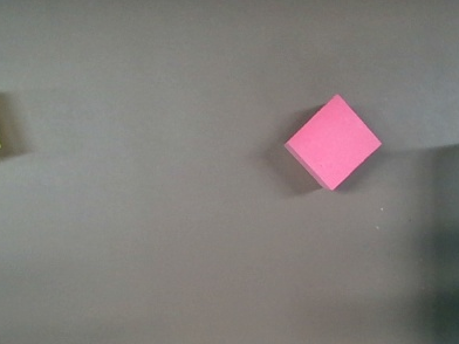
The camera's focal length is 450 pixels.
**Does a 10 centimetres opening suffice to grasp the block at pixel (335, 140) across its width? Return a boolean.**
True

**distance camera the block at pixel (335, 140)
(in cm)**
About 40.5 centimetres.

